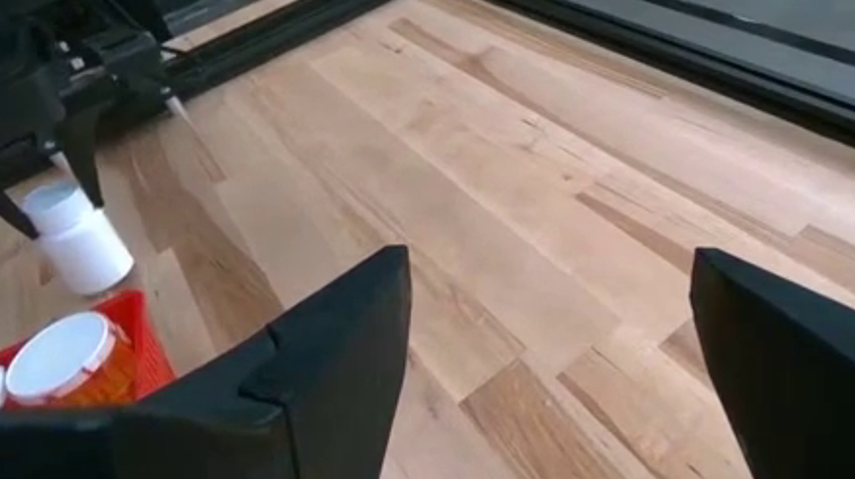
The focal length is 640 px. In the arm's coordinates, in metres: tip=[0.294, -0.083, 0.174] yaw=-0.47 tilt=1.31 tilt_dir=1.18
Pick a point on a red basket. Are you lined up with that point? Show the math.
Red basket: at (122, 307)
Going straight down, the gripper lands: below the image
Offset right in the image ~ -0.246 m
Offset up in the image ~ 0.139 m
Image right, in the arm's axes = (cos(yaw), sin(yaw)) = (cos(-0.47), sin(-0.47)) = (0.892, -0.453)
Image up, in the arm's axes = (-sin(yaw), cos(yaw)) = (0.453, 0.892)
Move = offset right * image right + offset up * image up = -0.246 * (0.892, -0.453) + 0.139 * (0.453, 0.892) = (-0.156, 0.235) m
Goal = tip + move = (0.294, -0.083) + (-0.156, 0.235) = (0.138, 0.152) m
Length of the move = sqrt((-0.156)**2 + 0.235**2) = 0.282 m
Lined up (within 0.02 m)? 0.282 >= 0.02, so no
